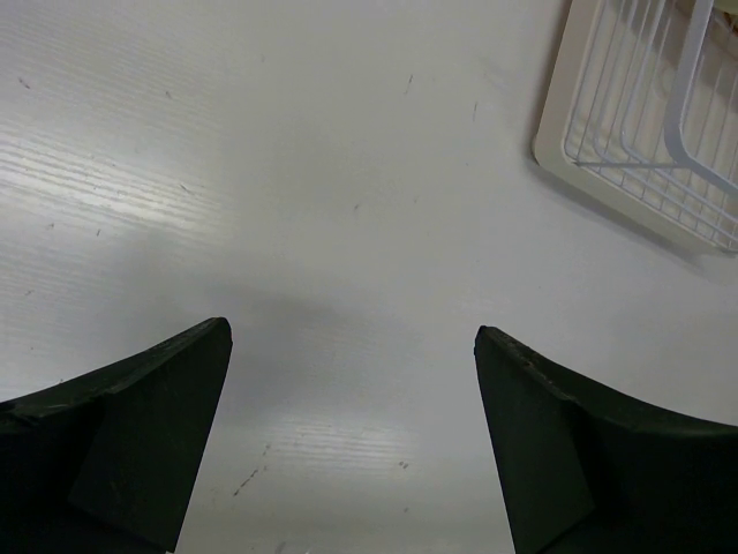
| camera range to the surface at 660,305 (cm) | 50.3 |
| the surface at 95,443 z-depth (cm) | 7.8 |
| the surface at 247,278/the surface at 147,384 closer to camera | surface at 147,384 |
